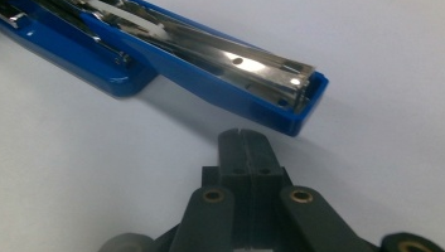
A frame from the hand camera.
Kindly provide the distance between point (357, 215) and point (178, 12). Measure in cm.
I'd say 15.7 centimeters.

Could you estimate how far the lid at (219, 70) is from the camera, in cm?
10.4 centimeters from the camera.

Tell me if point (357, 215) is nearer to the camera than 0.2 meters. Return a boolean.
true

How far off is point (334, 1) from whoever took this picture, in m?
Somewhere near 0.189 meters.

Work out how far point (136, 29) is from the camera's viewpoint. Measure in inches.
4.8 inches, roughly.

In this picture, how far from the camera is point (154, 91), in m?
It's roughly 0.143 meters from the lens.

